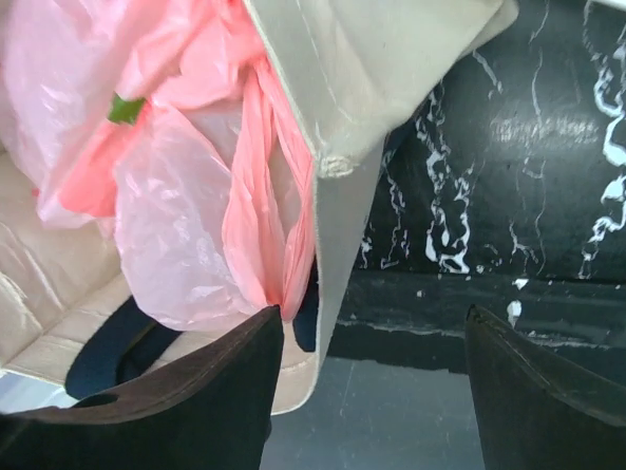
Should the TCP slide left or right to align with the green scrap located at (124, 107)?
A) left
B) right
-> A
tcp to the green scrap located at (124, 107) along the approach axis, how far
A) 5.5 cm
B) 9.9 cm
-> B
